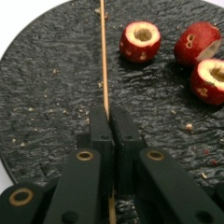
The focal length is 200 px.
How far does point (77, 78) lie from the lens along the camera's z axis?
0.14 m

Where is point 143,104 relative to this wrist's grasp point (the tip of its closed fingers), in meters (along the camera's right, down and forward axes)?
(0.026, -0.013, 0.028)

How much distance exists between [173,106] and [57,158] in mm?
84

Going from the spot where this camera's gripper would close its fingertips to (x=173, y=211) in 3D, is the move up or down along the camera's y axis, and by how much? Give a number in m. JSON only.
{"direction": "down", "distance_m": 0.016}

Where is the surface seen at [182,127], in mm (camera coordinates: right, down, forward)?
(44, 10, 135)

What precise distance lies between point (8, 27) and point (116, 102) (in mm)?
132

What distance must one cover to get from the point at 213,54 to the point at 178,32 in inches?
1.53

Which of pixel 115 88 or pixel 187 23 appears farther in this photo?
pixel 187 23

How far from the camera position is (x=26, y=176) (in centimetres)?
9.4

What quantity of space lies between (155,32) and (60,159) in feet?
0.37

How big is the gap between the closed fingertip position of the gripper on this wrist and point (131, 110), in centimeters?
3.0

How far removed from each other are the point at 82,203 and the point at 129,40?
123 mm

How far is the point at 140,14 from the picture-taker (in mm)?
182

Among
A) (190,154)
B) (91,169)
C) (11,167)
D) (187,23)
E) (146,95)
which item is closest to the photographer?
(91,169)

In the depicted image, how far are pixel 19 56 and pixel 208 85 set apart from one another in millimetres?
127

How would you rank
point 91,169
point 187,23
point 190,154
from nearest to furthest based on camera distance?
point 91,169 < point 190,154 < point 187,23

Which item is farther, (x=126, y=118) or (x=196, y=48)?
(x=196, y=48)

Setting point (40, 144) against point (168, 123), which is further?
point (168, 123)

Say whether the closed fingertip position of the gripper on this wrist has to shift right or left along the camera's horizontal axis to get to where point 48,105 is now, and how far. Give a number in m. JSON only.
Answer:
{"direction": "left", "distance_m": 0.036}

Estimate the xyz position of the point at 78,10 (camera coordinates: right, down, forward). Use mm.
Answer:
(-29, -87, 171)

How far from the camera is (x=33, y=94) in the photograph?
12.5cm

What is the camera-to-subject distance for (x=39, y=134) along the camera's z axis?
11.2 cm

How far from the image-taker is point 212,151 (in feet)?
0.42

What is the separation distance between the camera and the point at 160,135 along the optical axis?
0.426 feet

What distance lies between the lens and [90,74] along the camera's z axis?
0.483 ft

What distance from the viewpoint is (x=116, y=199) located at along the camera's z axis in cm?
8.5

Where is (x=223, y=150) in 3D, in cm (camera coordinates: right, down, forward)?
(6.5, 2.3, 12.8)
